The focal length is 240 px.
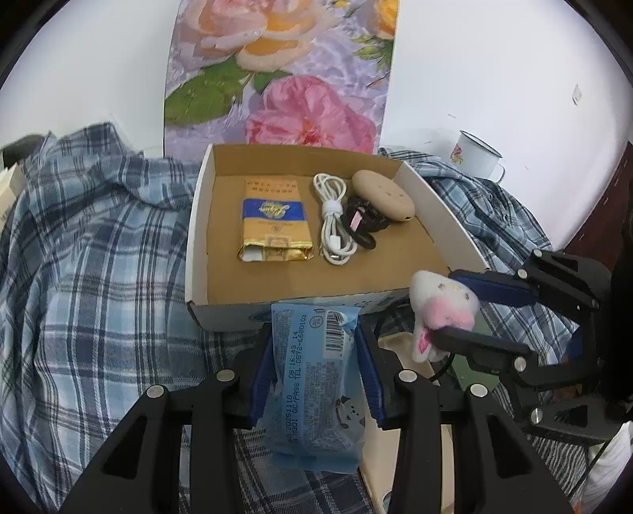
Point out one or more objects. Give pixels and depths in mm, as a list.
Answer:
- box [196,222]: 142 mm
- blue packet [317,388]: 83 mm

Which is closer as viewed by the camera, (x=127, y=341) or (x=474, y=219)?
(x=127, y=341)

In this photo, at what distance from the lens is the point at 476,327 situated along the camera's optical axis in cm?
17.9

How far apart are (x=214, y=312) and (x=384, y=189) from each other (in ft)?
0.689

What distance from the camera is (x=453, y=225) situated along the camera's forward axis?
0.219m

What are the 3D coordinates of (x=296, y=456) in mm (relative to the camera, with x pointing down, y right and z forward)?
(83, -9, 84)

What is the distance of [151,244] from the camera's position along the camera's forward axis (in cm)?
17.2

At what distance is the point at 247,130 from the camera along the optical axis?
10.14 inches

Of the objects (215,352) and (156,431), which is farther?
(215,352)

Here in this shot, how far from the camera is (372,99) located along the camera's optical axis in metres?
0.268

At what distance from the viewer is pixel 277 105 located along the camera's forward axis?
0.248 metres

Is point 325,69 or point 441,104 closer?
point 325,69

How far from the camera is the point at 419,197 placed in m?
0.263

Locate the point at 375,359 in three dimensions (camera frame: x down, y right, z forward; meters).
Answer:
(0.035, 0.022, 0.086)

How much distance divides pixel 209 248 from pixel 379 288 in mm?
140

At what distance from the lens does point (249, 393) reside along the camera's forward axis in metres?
0.072

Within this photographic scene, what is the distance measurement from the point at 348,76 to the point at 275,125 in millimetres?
118

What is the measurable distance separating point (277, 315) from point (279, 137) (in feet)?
0.831
